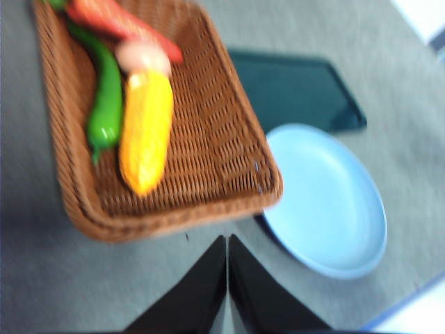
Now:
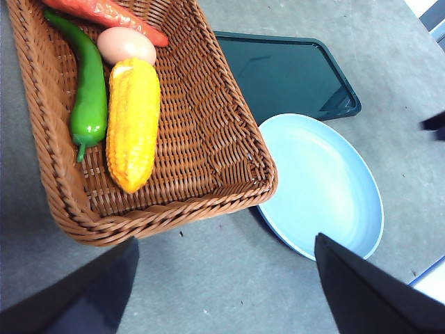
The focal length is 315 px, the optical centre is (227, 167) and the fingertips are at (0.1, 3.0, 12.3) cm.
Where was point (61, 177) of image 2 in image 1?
[76, 175]
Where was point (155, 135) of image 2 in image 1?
[166, 142]
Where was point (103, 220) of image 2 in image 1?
[113, 218]
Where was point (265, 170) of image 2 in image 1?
[271, 177]
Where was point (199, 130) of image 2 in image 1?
[208, 138]
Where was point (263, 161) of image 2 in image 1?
[269, 168]
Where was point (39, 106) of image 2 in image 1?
[59, 110]
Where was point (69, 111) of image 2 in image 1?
[86, 116]
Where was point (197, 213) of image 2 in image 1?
[203, 215]
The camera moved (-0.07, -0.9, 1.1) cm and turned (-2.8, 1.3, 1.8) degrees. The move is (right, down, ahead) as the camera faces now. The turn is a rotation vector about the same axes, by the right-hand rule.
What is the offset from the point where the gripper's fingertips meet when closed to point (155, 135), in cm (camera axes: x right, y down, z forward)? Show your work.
In image 1: (166, 142)
Lens distortion: small
Corrected for the turn = (166, 142) rotated by (2.8, -1.3, -1.8) degrees = (157, 128)
Shift in y = 128 - 135 = -7 px, too small to triangulate
Estimated depth ≈ 28.7 cm
Right of the camera = (x - centre x) * depth / focal length = (155 - 227) * 28.7 / 315 = -6.6 cm
Down from the camera = (y - centre y) * depth / focal length = (135 - 167) * 28.7 / 315 = -2.9 cm
From the fingertips = (right, down, depth) - fingertips = (-6.6, -2.9, 28.7) - (0.1, 3.0, 12.3) = (-6.7, -5.9, 16.4) cm
Between the fingers? no
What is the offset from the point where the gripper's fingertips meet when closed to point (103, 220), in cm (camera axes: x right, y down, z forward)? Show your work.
In image 1: (113, 218)
Lens distortion: small
Corrected for the turn = (113, 218) rotated by (2.8, -1.3, -1.8) degrees = (107, 206)
Shift in y = 206 - 220 = -14 px
Pixels from centre = 206 - 167 = 39 px
Depth = (focal length * move down - pixels from centre * move ahead) / shift = (315 * (-0.9) - 39 * 1.1) / (-14) = (-283.5 - 42.9) / (-14) = -326.4 / (-14) = 23.3 cm
Right of the camera = (x - centre x) * depth / focal length = (103 - 227) * 23.3 / 315 = -9.2 cm
Down from the camera = (y - centre y) * depth / focal length = (220 - 167) * 23.3 / 315 = 3.9 cm
From the fingertips = (right, down, depth) - fingertips = (-9.2, 3.9, 23.3) - (0.1, 3.0, 12.3) = (-9.3, 0.9, 11.0) cm
Between the fingers? no
